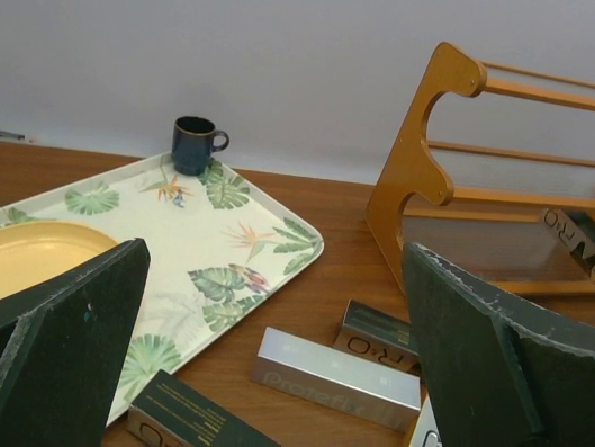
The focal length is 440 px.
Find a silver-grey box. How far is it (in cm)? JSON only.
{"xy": [294, 365], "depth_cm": 43.0}
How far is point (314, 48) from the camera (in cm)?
69.7
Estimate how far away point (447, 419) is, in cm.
10.4
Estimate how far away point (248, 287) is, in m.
0.544
